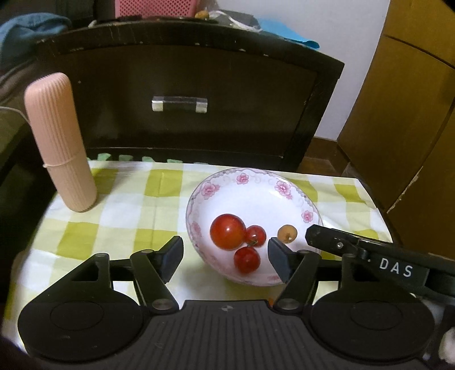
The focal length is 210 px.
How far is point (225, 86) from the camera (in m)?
0.32
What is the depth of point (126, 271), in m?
0.09
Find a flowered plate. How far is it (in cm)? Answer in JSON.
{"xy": [284, 186], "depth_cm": 32.3}
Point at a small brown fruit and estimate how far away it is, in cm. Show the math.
Position in the image: (287, 233)
Edges: (280, 227), (293, 240)
Size in the image = √((293 - 280)² + (240 - 227)²) = 18 px
Actual size ≈ 2.4 cm
Depth = focal length × actual size / size in the image = 210 × 2.4 / 18 = 28.0 cm
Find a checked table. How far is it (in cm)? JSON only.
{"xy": [128, 205], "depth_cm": 28.5}
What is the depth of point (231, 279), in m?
0.21
